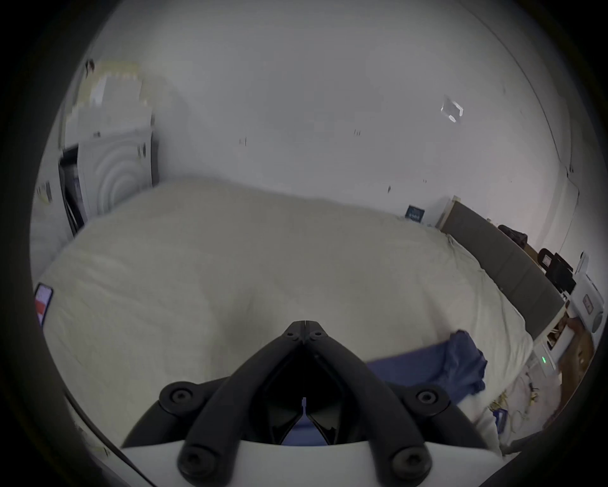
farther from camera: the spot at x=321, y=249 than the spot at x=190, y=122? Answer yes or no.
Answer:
no
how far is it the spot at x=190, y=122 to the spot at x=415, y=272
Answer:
142.6 centimetres
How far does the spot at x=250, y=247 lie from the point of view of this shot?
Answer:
50.1 centimetres
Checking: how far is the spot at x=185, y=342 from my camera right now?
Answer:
23.8 centimetres
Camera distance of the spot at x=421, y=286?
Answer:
53.9 centimetres
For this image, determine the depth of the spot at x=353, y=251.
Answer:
62.2 centimetres
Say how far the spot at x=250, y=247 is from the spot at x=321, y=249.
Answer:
22.7 centimetres
